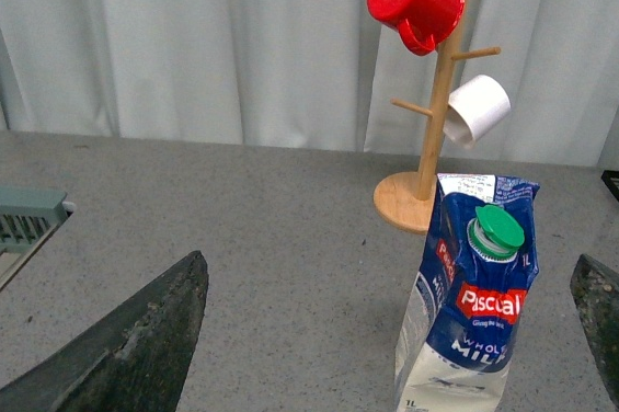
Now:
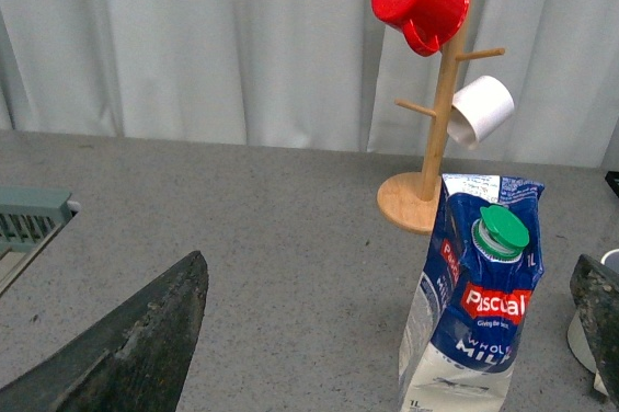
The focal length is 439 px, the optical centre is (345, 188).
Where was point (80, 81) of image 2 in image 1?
[75, 81]
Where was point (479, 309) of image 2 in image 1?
[474, 309]
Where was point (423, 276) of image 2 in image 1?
[419, 276]
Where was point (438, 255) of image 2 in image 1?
[434, 255]
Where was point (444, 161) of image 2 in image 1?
[440, 160]
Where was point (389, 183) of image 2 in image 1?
[385, 183]
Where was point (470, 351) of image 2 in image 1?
[466, 350]
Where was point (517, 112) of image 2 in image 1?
[514, 111]
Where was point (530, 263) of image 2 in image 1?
[525, 263]
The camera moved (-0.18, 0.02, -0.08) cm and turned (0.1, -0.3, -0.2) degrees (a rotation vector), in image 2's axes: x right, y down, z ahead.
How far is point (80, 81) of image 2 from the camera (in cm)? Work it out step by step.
Same point in image 1: (75, 81)
Lens distortion: small
Corrected for the turn = (75, 81) rotated by (-0.1, 0.3, 0.2) degrees = (79, 81)
Shift in x = 79 - 80 = -1 px, too small to triangulate
Depth ≈ 66.4 cm
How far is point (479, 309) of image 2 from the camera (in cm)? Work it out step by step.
Same point in image 1: (474, 309)
Lens distortion: small
Corrected for the turn = (474, 309) rotated by (-0.1, 0.3, 0.2) degrees = (476, 310)
Shift in x = 476 - 479 = -3 px, too small to triangulate
Depth ≈ 24.7 cm
